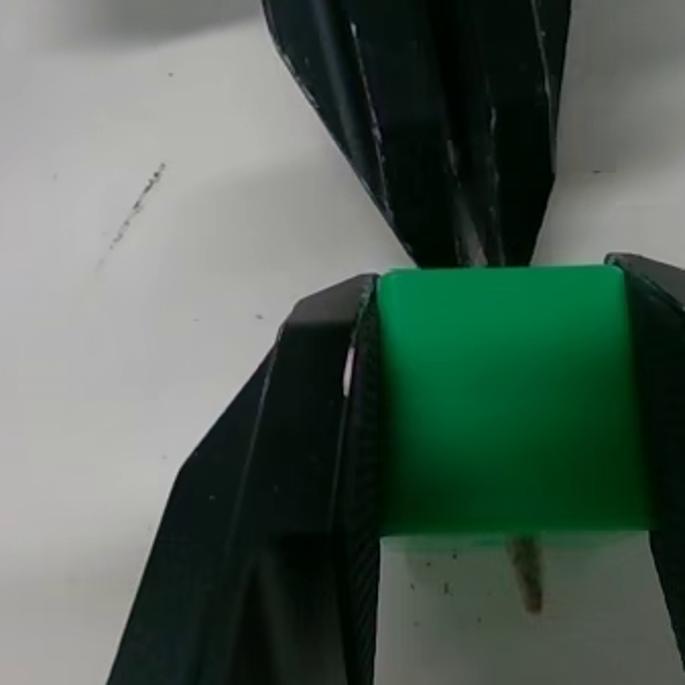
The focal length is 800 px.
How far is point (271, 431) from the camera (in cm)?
6.7
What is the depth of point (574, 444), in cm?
8.1
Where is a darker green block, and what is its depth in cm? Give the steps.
Position in the image: (509, 395)
Opposite edges: (509, 269), (516, 536)
Apparent size = sqrt((516 - 509)^2 + (536 - 269)^2) = 267 px
Physical size: about 2.8 cm
Distance from the camera = focal length * physical size / apparent size = 800 * 2.8 / 267 = 8.4 cm
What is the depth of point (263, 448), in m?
0.07
